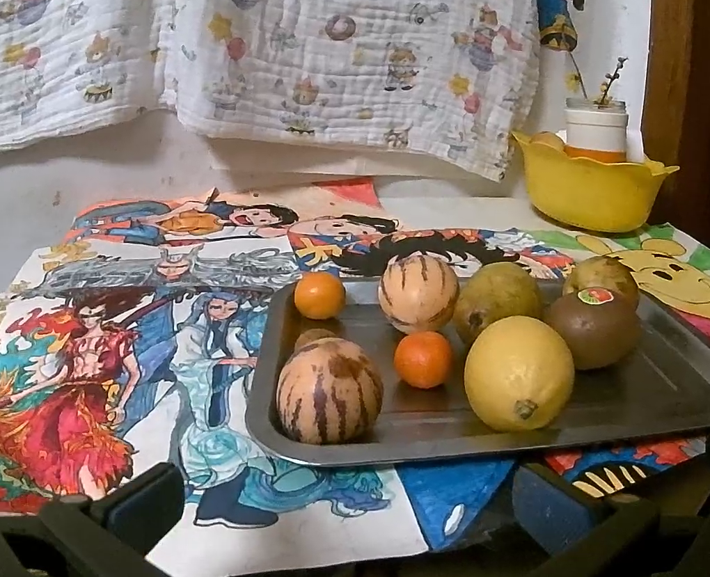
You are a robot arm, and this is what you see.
**Question:** Give the depth of pixel (686, 3) relative to the camera. In centimeters, please. Tell me briefly.
**Answer:** 52.3 centimeters, roughly.

**Question:** pixel (186, 195) vs pixel (574, 413), which is further away
Answer in a sentence.
**Answer:** Pixel (186, 195), it's more distant.

**Question:** Distance, pixel (686, 3) to pixel (181, 275) in centimeters? Answer in a sentence.
**Answer:** My estimate is 72.9 centimeters.

**Question:** does pixel (553, 122) exceed 39 centimeters in distance from the camera
True or false?
**Answer:** true

**Question:** How do pixel (181, 275) and pixel (305, 68) compare, which is closer to the camera? Answer in a sentence.
**Answer:** Pretty sure it's pixel (181, 275).

**Question:** Depth to pixel (415, 491), please. In centimeters, please. Tell me briefly.
**Answer:** 21.1 centimeters from the camera.

**Question:** how far is it pixel (186, 195) to pixel (574, 413)
In centimeters, please. Tell me briefly.
**Answer:** Just about 52.7 centimeters.

